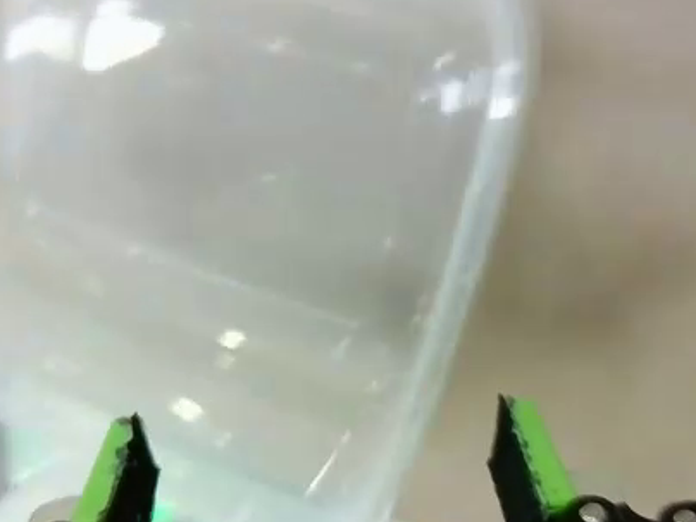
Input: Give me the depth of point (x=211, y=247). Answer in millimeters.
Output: Looks like 311 mm.
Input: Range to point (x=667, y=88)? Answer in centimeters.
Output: The camera is 21.9 cm from point (x=667, y=88).
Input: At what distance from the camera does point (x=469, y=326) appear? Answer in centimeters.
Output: It's 26.9 cm away.
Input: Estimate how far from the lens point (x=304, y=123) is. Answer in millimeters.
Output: Looks like 281 mm.
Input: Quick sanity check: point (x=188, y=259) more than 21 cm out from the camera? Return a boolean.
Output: true
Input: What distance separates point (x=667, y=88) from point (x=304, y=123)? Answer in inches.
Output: roughly 6.3 in
